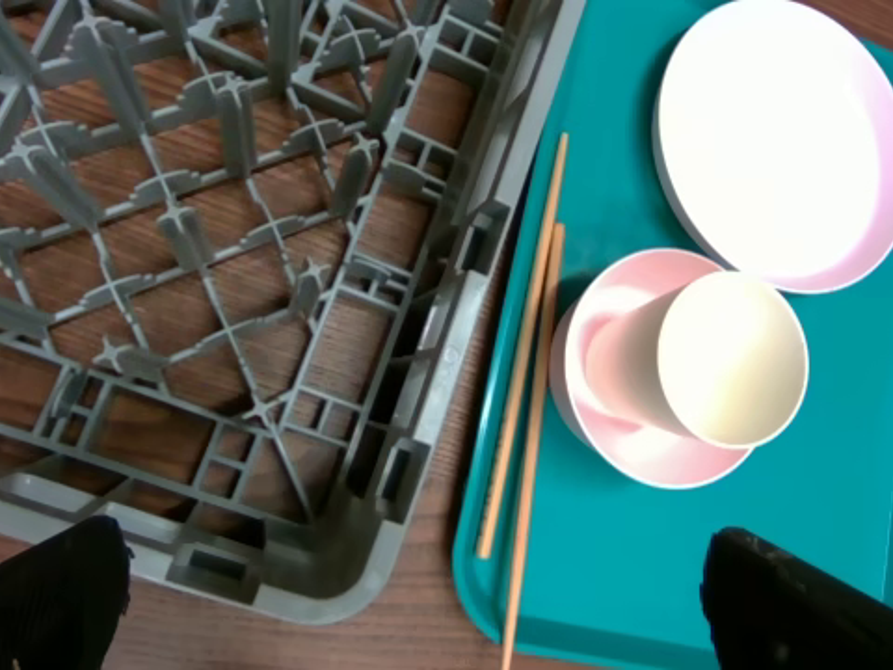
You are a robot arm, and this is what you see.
Horizontally in the image, is the small cup located at (696, 365) on the left or the right of the teal tray located at (832, 492)? Answer in JSON.
Answer: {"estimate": "left"}
Which vertical image direction should the gripper follow to keep its distance from the round plate located at (782, 146)? Answer in JSON.
Answer: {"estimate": "down"}
For the round plate located at (782, 146) to reach the location of the small cup located at (696, 365), what distances along the camera's left/right, up/down and forward/back are needed? Measure in cm. Use signs: + is right and up and forward. Answer in JSON.
Answer: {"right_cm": -11.1, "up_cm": -13.4, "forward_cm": -12.1}
